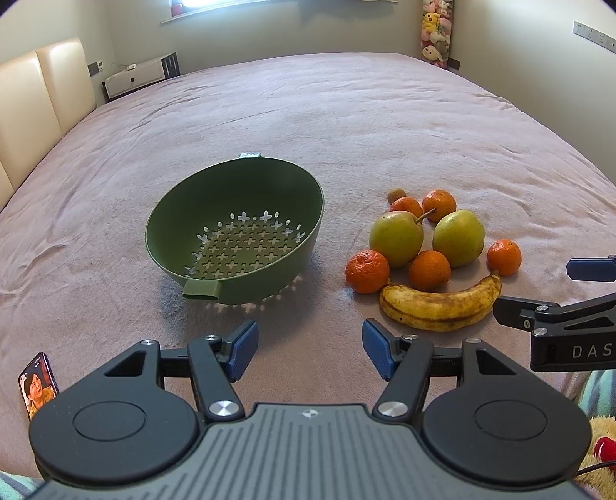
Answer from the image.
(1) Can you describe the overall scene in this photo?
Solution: A robot gripper with dark jaws reaches over a bed covered with a pale pinkish sheet. A basket-like container with holes in its base sits on the bed beside a group of assorted fruit. A phone lies near the left edge, and a padded headboard and plain walls are visible around the bed.
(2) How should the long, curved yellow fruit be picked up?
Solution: Grip it gently around the middle so its soft flesh doesn't bruise.
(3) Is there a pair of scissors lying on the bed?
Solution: No, there are no scissors.
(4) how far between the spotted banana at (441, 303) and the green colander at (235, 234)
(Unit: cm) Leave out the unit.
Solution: 25.9
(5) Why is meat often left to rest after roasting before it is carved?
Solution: Resting helps the meat hold on to its juices when it is cut.
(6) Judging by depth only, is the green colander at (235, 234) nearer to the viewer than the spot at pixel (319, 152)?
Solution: yes
